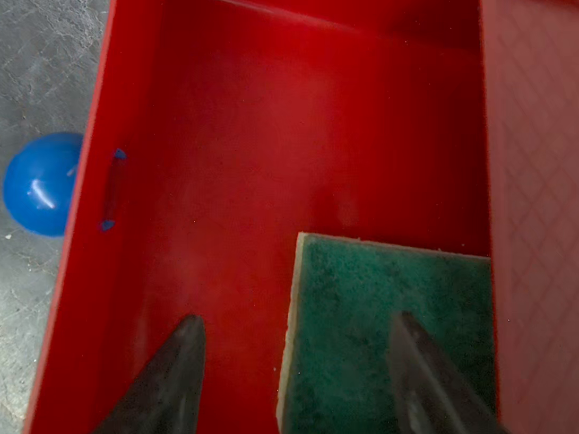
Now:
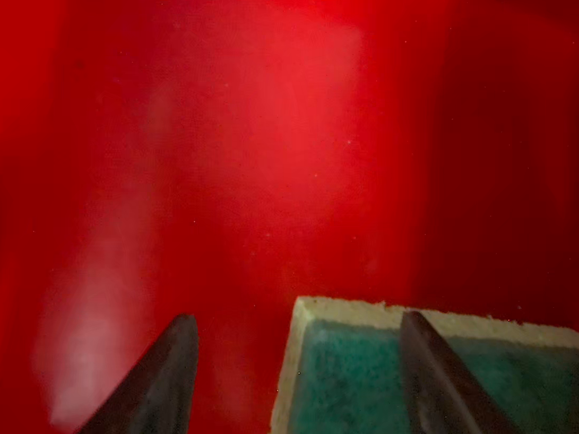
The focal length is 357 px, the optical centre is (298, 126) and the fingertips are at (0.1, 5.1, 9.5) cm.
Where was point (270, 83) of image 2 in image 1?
[275, 101]
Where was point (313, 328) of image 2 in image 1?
[308, 238]
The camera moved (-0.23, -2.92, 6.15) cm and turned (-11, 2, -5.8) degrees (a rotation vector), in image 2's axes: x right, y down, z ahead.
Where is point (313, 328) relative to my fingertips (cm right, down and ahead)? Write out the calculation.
In image 1: (308, 238)
Lens distortion: small
Corrected for the turn = (308, 238) rotated by (11, -2, 5.8) degrees = (288, 166)
Shift in y = 166 - 328 = -162 px
Pixels from centre = 166 - 126 = 40 px
Depth = (focal length × move down - pixels from centre × move ahead) / shift = (357 × (-2.92) - 40 × 6.15) / (-162) = (-1042.44 - 246) / (-162) = -1288.44 / (-162) = 8.0 cm
Right of the camera ≈ 0.4 cm
Down from the camera ≈ 4.2 cm
Offset = (right, down, depth) - fingertips = (0.4, 4.2, 8.0) - (0.1, 5.1, 9.5) = (0.3, -0.9, -1.5) cm
If I closed now, would that point be between the fingertips? maybe
